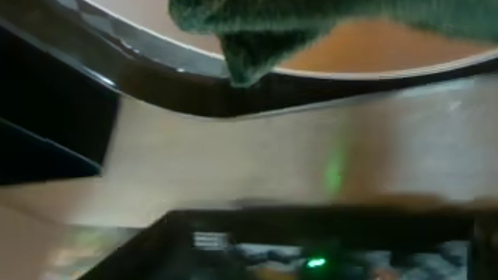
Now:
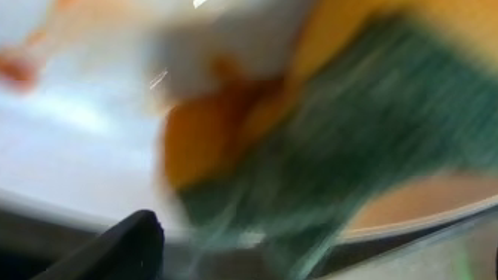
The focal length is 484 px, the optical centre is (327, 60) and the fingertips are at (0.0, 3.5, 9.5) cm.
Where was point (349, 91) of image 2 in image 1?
out of view
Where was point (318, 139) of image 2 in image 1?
out of view
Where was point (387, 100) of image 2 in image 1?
out of view
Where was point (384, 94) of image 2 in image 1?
out of view
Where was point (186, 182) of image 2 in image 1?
out of view
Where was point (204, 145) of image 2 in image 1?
out of view
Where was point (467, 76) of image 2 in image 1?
out of view
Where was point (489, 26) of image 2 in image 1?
out of view
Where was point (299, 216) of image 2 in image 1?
[279, 20]
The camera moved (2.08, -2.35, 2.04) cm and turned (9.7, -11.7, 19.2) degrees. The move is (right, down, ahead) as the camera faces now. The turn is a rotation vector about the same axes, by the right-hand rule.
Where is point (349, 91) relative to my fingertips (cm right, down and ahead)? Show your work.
In image 1: out of view, so can't triangulate
Depth by eye: about 8.2 cm
Right of the camera = (x - centre x) * depth / focal length = (349 - 327) * 8.2 / 484 = 0.4 cm
Down from the camera = (y - centre y) * depth / focal length = (91 - 60) * 8.2 / 484 = 0.5 cm
Offset = (right, down, depth) - fingertips = (0.4, 0.5, 8.2) - (0.0, 3.5, 9.5) = (0.4, -3.0, -1.3) cm
Between the fingers? no
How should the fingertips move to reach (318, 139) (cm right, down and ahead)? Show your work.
In image 1: out of view, so can't triangulate
Depth by eye: about 9.1 cm
Right of the camera = (x - centre x) * depth / focal length = (318 - 327) * 9.1 / 484 = -0.2 cm
Down from the camera = (y - centre y) * depth / focal length = (139 - 60) * 9.1 / 484 = 1.5 cm
Offset = (right, down, depth) - fingertips = (-0.2, 1.5, 9.1) - (0.0, 3.5, 9.5) = (-0.2, -2.0, -0.4) cm
Between the fingers? no
